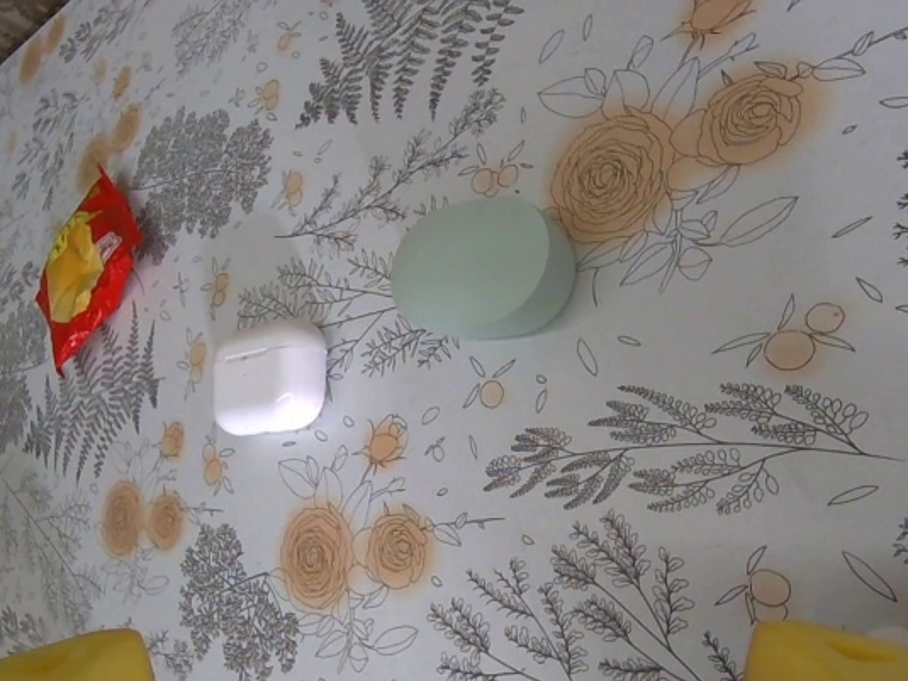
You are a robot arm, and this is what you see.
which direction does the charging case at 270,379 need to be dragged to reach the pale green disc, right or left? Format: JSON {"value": "right"}
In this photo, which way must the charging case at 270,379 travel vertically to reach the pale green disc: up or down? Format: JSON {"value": "up"}
